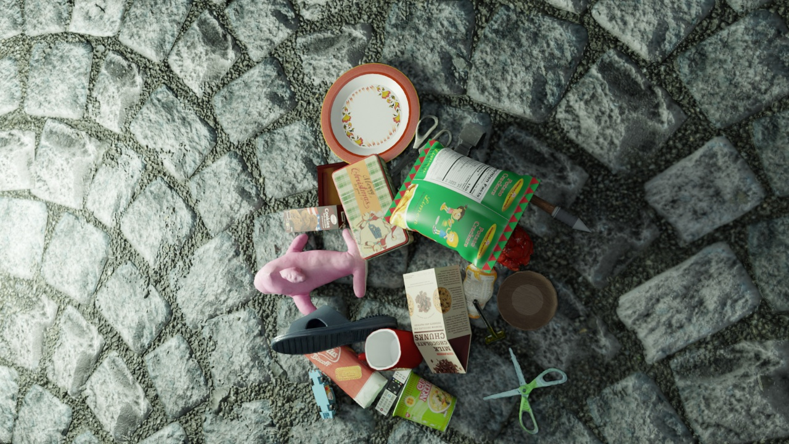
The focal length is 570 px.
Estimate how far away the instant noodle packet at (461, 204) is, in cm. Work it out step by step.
Endpoints: (408, 173), (514, 228)
Actual span ~ 22.9 cm
Span in the image = sqrt((514 - 408)**2 + (228 - 173)**2) = 119 px
Distance from the camera = focal length * actual span / span in the image = 570 * 22.9 / 119 = 109.7 cm
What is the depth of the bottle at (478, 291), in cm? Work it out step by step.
Endpoints: (481, 269), (471, 318)
Actual span ~ 10.0 cm
Span in the image = sqrt((481 - 471)**2 + (318 - 269)**2) = 50 px
Distance from the camera = focal length * actual span / span in the image = 570 * 10.0 / 50 = 114.0 cm
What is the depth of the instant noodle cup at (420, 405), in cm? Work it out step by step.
Endpoints: (401, 393), (452, 414)
Actual span ~ 11.1 cm
Span in the image = sqrt((452 - 401)**2 + (414 - 393)**2) = 55 px
Distance from the camera = focal length * actual span / span in the image = 570 * 11.1 / 55 = 115.0 cm
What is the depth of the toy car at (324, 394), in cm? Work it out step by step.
Endpoints: (315, 368), (332, 418)
Actual span ~ 11.3 cm
Span in the image = sqrt((332 - 315)**2 + (418 - 368)**2) = 53 px
Distance from the camera = focal length * actual span / span in the image = 570 * 11.3 / 53 = 121.5 cm
